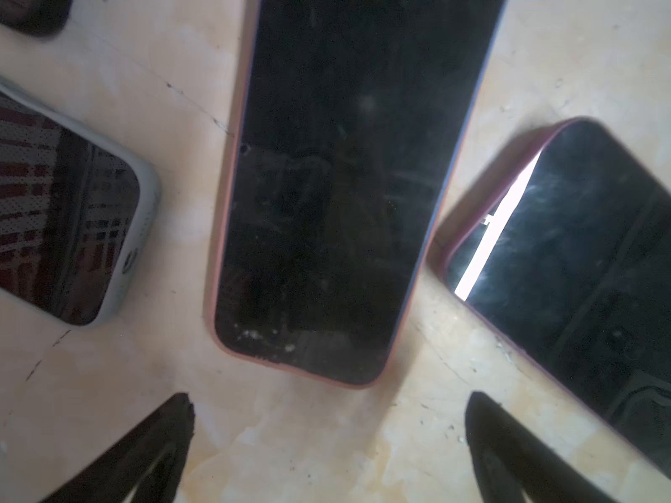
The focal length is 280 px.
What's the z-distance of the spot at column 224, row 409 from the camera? Approx. 13.2 centimetres.
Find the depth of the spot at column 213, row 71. Approx. 10.5 centimetres.
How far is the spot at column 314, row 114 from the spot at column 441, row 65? Approx. 4.4 centimetres.
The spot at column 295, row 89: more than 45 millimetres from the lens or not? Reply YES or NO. YES.
